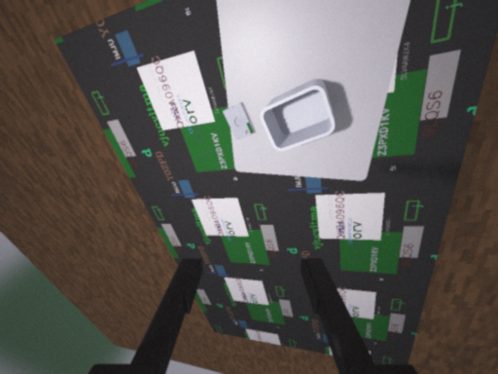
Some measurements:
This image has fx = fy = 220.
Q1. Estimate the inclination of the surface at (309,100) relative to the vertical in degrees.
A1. 90

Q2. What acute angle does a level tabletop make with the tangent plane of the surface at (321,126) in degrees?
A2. 89

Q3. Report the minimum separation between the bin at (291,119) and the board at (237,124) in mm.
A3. 53

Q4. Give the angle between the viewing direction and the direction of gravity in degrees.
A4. 36

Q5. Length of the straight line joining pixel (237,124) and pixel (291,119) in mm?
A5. 126

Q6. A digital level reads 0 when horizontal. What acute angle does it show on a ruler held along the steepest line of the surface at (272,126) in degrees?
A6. 89

